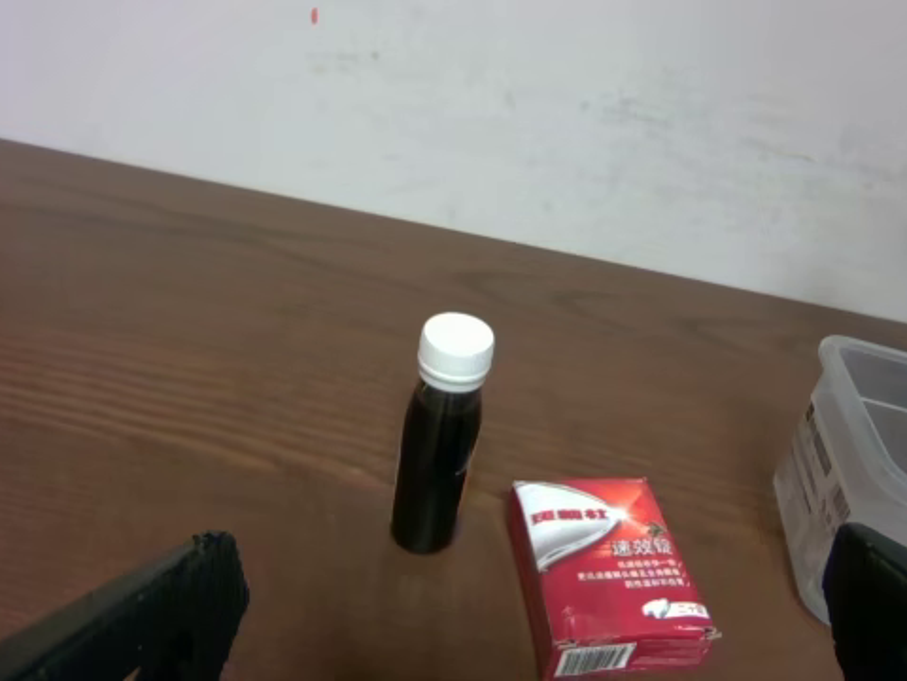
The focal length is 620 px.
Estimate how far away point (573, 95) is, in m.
0.523
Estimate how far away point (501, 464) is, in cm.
35.3
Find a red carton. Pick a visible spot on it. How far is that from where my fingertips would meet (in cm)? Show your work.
Where the fingertips would meet: pixel (513, 559), depth ~ 9.5 cm
Red carton: pixel (618, 615), depth ~ 24.4 cm
Forward = object depth - fingertip depth = 24.4 - 9.5 = 14.9 cm
Right of the fingertips ~ 4.0 cm
Down from the fingertips ~ 7.5 cm
Straight-line distance = sqrt(forward**2 + right**2 + down**2) = sqrt(14.9**2 + 4.0**2 + 7.5**2) = 17.2 cm
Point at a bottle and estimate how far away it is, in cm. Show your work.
Location: (443, 424)
Opposite edges: (405, 426), (476, 440)
Span in the image = sqrt((476 - 405)**2 + (440 - 426)**2) = 72 px
True span ~ 3.0 cm
Depth = focal length * true span / span in the image = 620 * 3.0 / 72 = 25.8 cm
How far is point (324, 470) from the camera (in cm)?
32.2
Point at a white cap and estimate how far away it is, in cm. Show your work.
Location: (460, 339)
Opposite edges: (447, 391), (463, 315)
Span in the image = sqrt((463 - 447)**2 + (391 - 315)**2) = 78 px
True span ~ 3.1 cm
Depth = focal length * true span / span in the image = 620 * 3.1 / 78 = 24.6 cm
